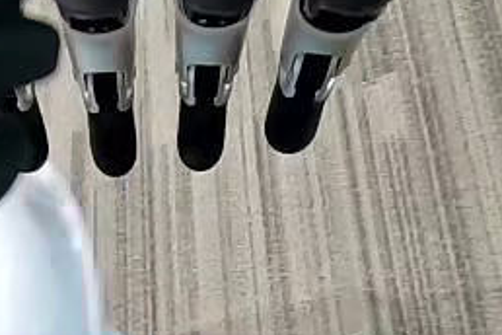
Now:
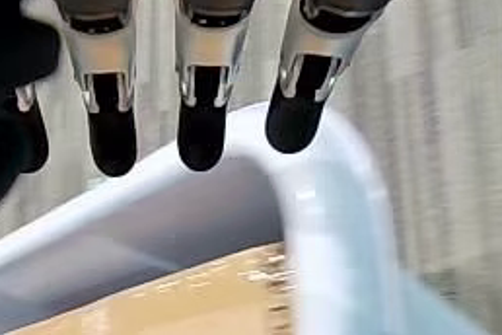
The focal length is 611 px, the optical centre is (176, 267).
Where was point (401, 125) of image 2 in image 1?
[159, 189]
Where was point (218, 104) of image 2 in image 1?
on the gripper
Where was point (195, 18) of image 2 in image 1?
on the gripper
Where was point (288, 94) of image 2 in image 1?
on the gripper
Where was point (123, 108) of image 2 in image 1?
on the gripper
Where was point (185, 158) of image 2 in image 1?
on the gripper
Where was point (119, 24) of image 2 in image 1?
on the gripper
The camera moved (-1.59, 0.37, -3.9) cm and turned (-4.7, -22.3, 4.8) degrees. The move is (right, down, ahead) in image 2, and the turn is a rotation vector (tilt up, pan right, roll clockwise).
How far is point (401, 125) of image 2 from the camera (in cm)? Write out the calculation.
Match in image 1: (159, 189)
Lens distortion: small
With the camera's turn undone = (159, 189) rotated by (4.7, 22.3, -4.8) degrees = (399, 121)
Shift in y = 121 - 125 = -4 px, too small to triangulate
Depth by eye ~ 69.2 cm
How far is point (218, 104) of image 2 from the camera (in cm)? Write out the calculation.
Match in image 1: it moves with the camera, so can't triangulate
Depth by eye ~ 16.2 cm
